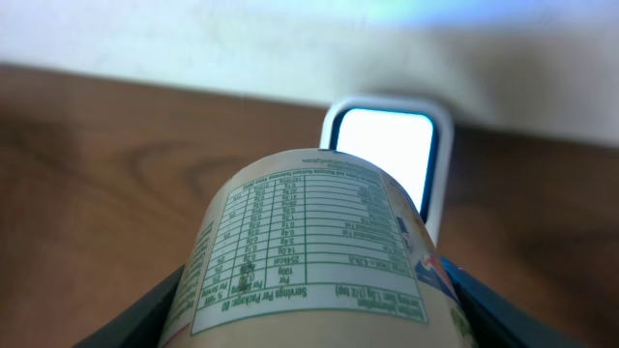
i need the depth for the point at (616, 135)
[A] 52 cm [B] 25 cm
B
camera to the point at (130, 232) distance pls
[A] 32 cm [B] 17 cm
A
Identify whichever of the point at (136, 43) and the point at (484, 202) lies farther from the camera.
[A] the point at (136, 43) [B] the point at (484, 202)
A
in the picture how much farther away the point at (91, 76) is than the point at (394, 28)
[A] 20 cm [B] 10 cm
A
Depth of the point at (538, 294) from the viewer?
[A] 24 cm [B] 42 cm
A
